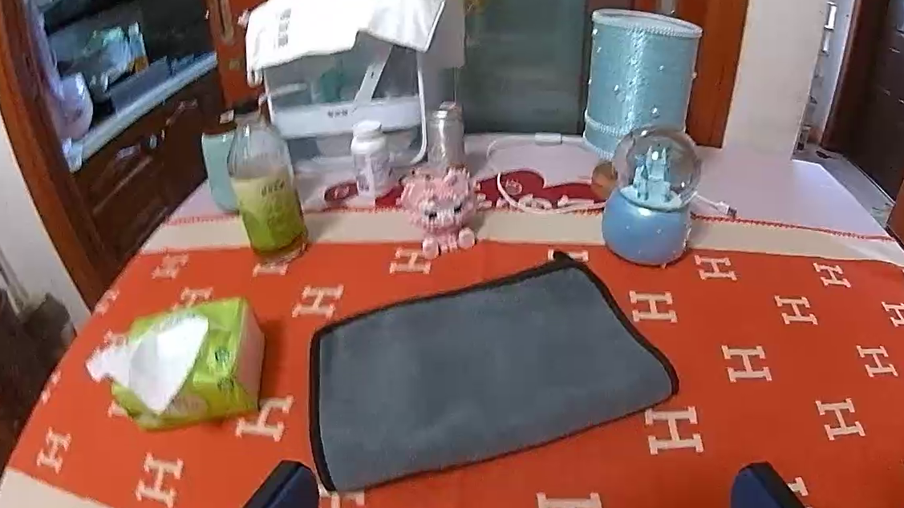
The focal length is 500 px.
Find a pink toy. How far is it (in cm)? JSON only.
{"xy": [439, 204], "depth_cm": 51.7}
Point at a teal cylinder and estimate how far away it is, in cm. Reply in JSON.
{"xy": [644, 53], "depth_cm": 48.7}
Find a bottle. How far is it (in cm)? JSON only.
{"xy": [261, 172], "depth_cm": 45.8}
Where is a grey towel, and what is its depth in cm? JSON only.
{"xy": [533, 356], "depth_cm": 42.1}
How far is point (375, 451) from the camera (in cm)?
33.5
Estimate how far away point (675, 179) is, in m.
0.487
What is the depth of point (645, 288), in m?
0.513
